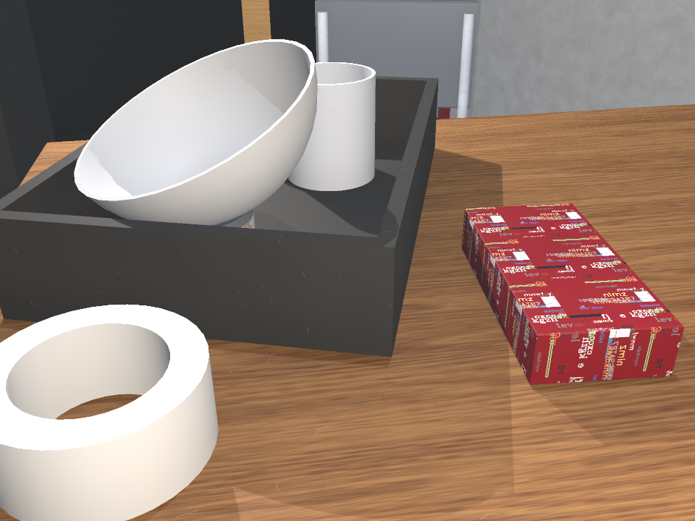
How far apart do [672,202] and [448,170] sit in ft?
0.67

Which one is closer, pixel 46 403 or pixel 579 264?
pixel 46 403

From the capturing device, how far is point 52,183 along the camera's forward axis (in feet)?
1.61

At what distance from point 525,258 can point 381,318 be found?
0.11m

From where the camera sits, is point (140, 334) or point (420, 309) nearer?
point (140, 334)

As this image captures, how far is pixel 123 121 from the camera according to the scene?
540 mm

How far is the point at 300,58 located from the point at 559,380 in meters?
0.28

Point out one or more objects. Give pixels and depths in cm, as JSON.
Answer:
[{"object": "mug", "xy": [340, 130], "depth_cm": 61.9}, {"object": "bowl", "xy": [205, 135], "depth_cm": 56.2}]

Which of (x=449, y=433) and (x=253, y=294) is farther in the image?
(x=253, y=294)

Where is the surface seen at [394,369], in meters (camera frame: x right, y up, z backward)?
(0.028, -0.064, -0.415)

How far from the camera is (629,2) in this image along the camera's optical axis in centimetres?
270.6

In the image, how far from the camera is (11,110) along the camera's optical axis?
216.5cm

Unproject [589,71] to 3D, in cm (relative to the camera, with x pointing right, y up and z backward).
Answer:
(101.3, 78.9, -293.3)

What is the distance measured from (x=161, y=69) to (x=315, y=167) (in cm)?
335.3

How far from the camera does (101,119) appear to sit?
3619 millimetres

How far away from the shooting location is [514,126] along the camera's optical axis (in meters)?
0.81

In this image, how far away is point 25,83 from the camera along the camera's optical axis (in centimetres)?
234.0

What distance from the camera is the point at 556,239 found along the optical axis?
48.4 cm
